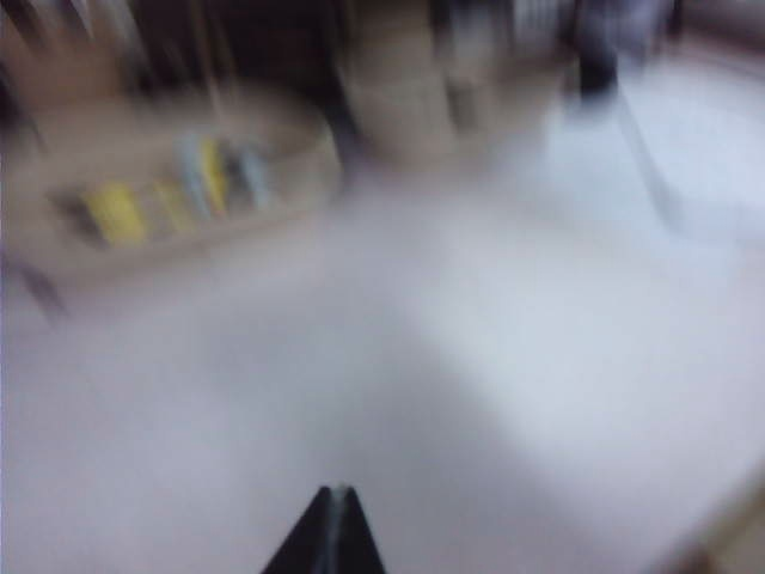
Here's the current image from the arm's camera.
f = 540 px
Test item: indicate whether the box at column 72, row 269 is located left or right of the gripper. left
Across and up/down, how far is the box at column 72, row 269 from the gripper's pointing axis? 0.165 m left, 0.054 m down
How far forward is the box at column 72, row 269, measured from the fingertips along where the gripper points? about 0.195 m
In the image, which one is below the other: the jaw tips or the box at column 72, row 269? the jaw tips
